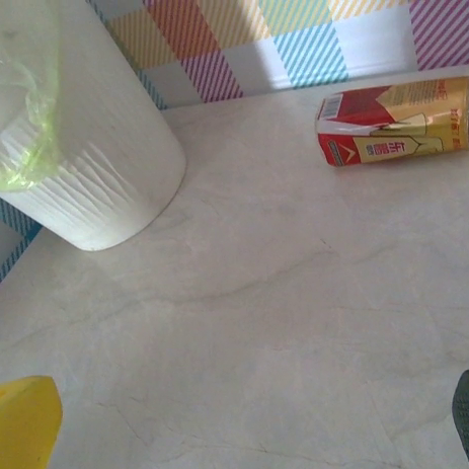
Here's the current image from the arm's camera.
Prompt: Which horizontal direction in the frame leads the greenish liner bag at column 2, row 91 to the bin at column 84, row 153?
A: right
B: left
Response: A

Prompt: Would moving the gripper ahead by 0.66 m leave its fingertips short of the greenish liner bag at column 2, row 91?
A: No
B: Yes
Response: A

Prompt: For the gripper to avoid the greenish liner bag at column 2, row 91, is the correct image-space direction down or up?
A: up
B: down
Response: B

